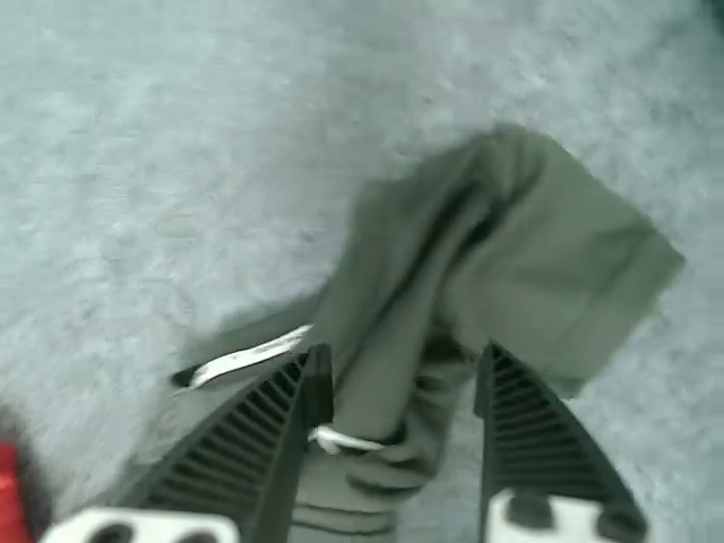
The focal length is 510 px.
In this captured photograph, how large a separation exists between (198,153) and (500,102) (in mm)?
148

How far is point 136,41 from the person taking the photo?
10.33 inches

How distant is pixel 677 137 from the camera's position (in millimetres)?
227

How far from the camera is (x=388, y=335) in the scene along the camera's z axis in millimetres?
221

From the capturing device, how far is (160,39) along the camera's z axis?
0.26 metres

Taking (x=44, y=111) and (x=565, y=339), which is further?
(x=44, y=111)

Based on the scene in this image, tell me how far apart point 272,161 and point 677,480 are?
0.23 m

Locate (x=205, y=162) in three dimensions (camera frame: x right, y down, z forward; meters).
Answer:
(-0.077, -0.055, 0.255)

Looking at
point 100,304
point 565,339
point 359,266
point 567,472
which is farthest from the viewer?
point 100,304

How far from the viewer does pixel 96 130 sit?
263mm

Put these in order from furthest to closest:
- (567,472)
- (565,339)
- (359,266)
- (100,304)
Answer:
(100,304) > (359,266) > (565,339) > (567,472)

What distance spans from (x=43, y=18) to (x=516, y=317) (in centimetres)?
28.5

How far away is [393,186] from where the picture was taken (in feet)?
0.80

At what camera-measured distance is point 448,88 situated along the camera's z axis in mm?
241

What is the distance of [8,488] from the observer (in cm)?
23.8

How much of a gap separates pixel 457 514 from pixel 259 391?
0.17 m

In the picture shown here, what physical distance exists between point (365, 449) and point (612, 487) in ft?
0.49

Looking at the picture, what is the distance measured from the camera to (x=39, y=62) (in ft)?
0.88

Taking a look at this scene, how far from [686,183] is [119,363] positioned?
0.28 meters

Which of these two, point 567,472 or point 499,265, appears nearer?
point 567,472

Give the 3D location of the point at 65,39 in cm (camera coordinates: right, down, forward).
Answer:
(-15.5, -12.3, 26.8)

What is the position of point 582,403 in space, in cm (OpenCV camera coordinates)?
(9.9, 5.8, 22.9)
